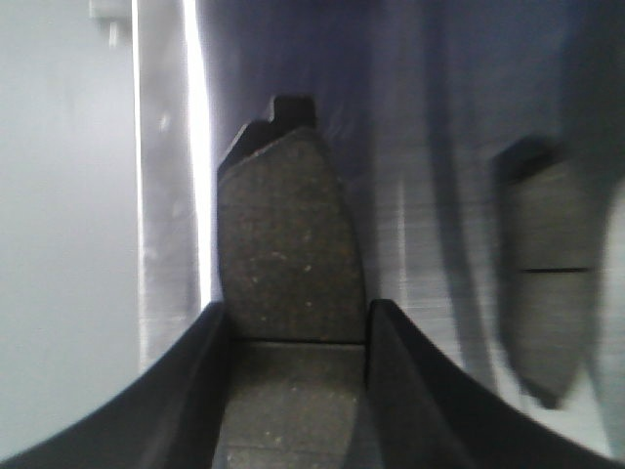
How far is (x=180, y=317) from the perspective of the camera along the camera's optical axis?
22.3 cm

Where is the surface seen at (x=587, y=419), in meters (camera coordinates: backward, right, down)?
(-0.218, 0.130, 0.093)

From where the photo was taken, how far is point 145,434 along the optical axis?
0.07 meters

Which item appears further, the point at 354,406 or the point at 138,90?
the point at 138,90

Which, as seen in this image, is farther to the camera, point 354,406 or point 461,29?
point 461,29

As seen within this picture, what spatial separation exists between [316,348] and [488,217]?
14.2 centimetres

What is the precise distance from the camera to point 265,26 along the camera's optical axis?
0.23 meters

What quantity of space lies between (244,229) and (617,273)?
195mm

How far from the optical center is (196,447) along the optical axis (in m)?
0.08

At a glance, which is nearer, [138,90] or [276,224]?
[276,224]

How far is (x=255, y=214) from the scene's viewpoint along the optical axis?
0.11m

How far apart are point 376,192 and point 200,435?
0.16 metres

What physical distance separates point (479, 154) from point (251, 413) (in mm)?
165

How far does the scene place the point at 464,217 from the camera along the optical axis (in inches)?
8.83

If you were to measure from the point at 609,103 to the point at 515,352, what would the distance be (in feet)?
0.41

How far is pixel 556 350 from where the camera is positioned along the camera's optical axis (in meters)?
0.21

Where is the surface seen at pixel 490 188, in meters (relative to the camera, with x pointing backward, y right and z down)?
(-0.224, 0.088, -0.012)

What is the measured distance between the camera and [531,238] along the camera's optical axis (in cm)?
21.6

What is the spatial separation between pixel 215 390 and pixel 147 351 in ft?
0.45

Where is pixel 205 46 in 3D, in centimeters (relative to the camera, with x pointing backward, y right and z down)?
(-23.2, -4.5, -8.0)

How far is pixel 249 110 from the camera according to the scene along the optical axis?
0.23 meters
